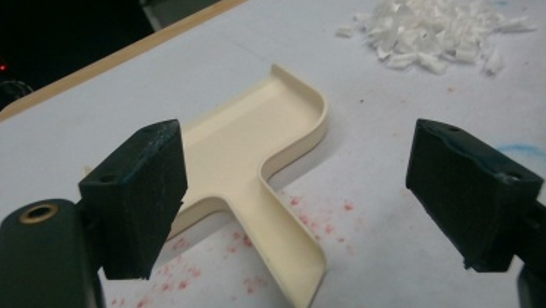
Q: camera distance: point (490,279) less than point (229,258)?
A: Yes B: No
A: A
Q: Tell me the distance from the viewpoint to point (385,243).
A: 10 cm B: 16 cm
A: B
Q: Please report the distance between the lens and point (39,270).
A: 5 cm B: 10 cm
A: A
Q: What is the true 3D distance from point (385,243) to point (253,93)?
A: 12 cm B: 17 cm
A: B
